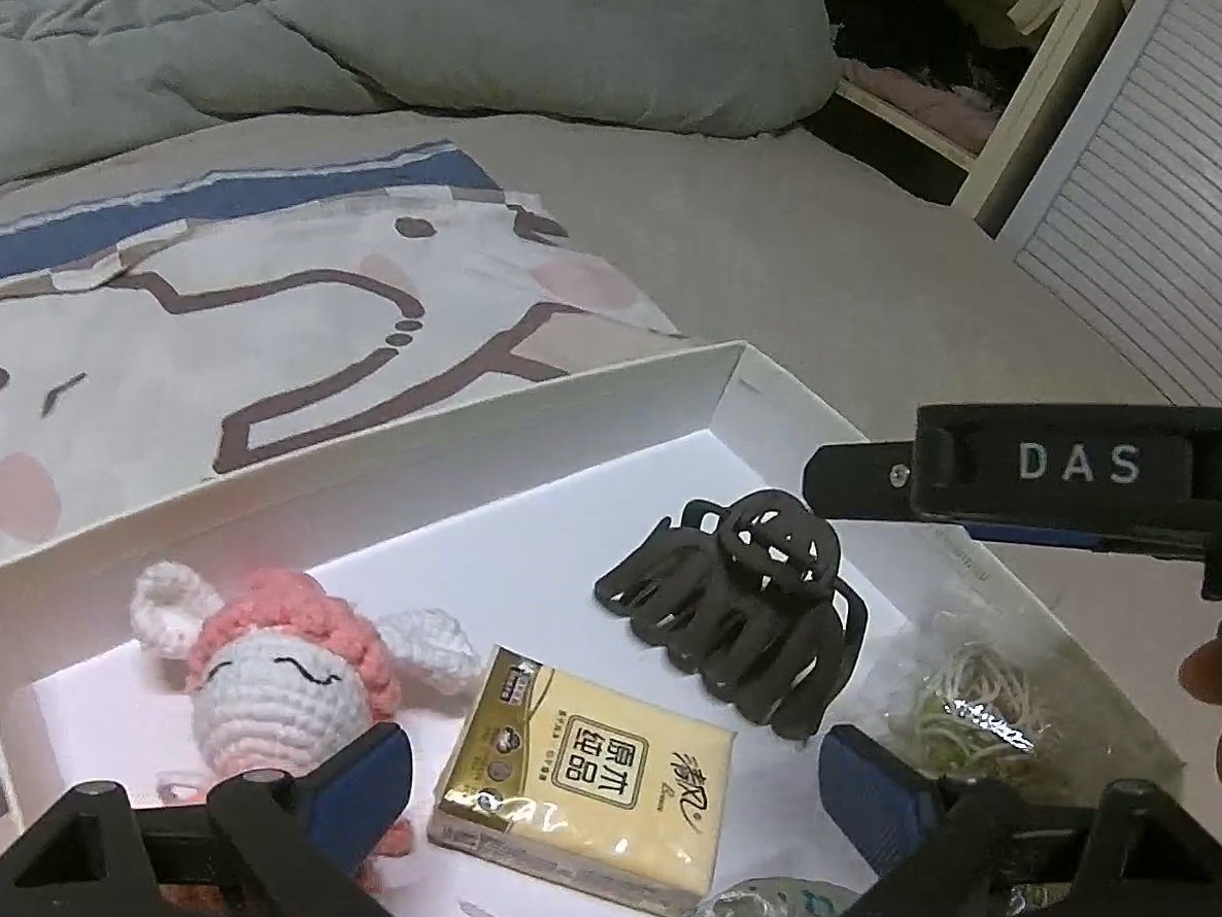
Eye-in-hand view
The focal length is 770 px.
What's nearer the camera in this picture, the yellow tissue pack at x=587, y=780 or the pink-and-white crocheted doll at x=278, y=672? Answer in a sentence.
Between the yellow tissue pack at x=587, y=780 and the pink-and-white crocheted doll at x=278, y=672, the one closer to the camera is the pink-and-white crocheted doll.
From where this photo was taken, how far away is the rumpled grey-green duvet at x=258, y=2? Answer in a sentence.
The range from the camera to the rumpled grey-green duvet at x=258, y=2 is 43.7 cm.
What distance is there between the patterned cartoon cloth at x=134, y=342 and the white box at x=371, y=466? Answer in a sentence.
Measured in 3D, the distance from the patterned cartoon cloth at x=134, y=342 to the white box at x=371, y=466 is 15.2 cm.
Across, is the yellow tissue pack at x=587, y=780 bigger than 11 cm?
No.
